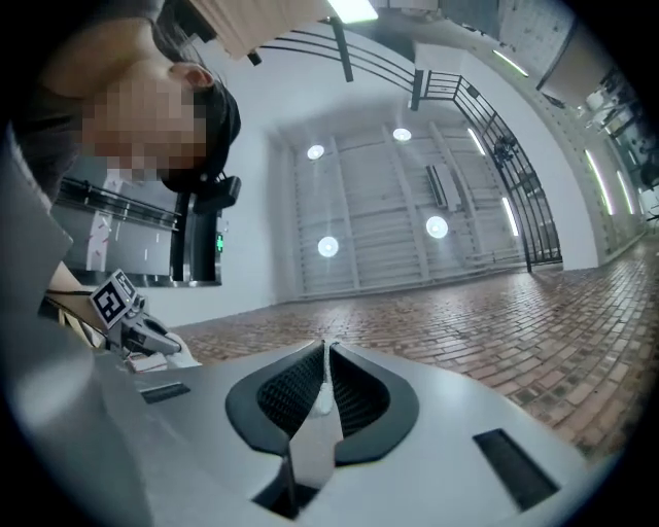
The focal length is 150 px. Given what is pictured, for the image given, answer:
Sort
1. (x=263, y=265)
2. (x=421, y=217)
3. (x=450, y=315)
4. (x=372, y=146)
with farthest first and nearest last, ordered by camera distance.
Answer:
(x=372, y=146) > (x=421, y=217) > (x=263, y=265) > (x=450, y=315)

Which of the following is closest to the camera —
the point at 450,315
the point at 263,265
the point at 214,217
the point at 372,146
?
the point at 450,315

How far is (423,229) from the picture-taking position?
3.954 metres

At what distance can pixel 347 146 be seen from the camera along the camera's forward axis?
4796 millimetres

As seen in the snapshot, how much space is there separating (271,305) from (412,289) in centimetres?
324.9

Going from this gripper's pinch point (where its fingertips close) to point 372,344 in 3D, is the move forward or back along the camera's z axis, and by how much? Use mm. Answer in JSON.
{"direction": "forward", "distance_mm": 746}

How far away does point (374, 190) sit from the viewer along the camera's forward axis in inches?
175.35

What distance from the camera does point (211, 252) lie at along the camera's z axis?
2260mm

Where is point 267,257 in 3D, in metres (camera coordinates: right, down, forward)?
(-1.584, -0.123, 3.754)

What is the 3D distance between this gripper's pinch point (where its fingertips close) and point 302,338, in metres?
1.151

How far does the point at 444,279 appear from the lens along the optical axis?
3.492 m

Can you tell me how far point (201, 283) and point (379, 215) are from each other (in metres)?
4.507

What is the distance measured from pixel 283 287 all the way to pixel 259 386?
427.8cm

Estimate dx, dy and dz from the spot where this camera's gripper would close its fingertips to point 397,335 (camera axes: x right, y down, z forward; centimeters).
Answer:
(45.6, 42.6, 81.7)

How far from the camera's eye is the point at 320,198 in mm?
4793

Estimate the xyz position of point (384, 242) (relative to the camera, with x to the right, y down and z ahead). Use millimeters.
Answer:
(1548, -576, 4236)

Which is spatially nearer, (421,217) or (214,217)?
(214,217)

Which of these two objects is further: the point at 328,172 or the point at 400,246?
the point at 328,172

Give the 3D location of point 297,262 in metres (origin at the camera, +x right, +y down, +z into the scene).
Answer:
(-0.984, 0.009, 4.571)

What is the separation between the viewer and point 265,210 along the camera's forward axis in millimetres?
3957

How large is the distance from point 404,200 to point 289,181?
3833 millimetres

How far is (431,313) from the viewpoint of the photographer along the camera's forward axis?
48.04 inches

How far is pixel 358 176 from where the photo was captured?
15.125 feet

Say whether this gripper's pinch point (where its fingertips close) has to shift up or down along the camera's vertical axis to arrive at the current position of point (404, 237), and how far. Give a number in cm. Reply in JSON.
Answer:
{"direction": "up", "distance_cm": 77.5}

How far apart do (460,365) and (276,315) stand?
2144 mm

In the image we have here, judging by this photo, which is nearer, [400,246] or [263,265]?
[263,265]

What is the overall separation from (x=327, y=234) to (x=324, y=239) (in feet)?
2.485
